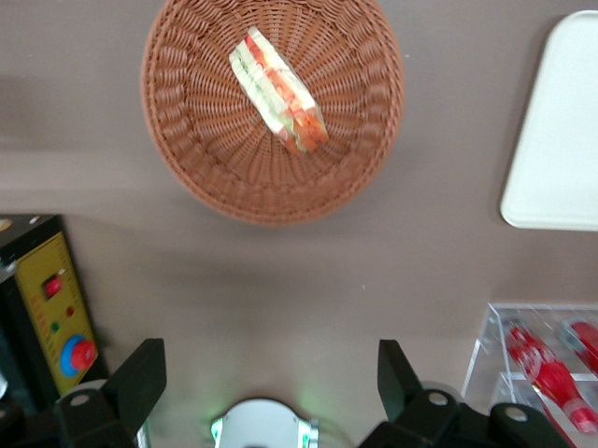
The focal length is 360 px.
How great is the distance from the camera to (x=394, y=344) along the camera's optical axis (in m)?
0.139

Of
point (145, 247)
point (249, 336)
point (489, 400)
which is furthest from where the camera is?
point (489, 400)

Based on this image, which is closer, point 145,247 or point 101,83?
point 101,83

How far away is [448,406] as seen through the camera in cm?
10.0

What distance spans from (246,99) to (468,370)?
0.573 m

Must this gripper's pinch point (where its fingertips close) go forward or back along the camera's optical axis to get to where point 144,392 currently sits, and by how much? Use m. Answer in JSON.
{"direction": "back", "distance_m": 0.035}

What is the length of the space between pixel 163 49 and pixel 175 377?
0.530 metres

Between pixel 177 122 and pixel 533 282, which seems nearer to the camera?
pixel 177 122

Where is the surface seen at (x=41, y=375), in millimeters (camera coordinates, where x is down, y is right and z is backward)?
(194, -344, -477)

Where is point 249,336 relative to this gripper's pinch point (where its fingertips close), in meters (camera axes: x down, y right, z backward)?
(0.127, -0.074, -0.441)

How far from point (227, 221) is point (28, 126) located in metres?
0.284

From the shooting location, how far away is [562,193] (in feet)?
1.632

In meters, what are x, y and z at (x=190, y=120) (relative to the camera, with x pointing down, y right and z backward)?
(-0.136, -0.140, -0.453)

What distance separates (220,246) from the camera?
21.19 inches

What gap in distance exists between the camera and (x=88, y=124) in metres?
0.469

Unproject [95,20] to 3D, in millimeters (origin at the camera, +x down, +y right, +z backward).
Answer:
(-245, -241, -422)

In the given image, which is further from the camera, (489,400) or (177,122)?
(489,400)

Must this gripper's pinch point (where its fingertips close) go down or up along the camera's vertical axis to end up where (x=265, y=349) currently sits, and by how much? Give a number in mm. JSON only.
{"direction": "down", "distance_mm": 153}

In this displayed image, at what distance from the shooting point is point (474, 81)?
1.456 ft

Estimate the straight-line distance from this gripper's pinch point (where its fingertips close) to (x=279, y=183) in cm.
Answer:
33.6

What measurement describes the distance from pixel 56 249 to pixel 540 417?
57.5 centimetres

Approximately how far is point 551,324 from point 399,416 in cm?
62.4

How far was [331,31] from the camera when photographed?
41.5cm

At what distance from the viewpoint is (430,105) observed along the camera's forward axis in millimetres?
456

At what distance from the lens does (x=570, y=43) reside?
424 millimetres

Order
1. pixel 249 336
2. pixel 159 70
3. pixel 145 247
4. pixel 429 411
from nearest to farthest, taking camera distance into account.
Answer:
pixel 429 411 → pixel 159 70 → pixel 145 247 → pixel 249 336

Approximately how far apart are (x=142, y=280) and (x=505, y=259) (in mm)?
556
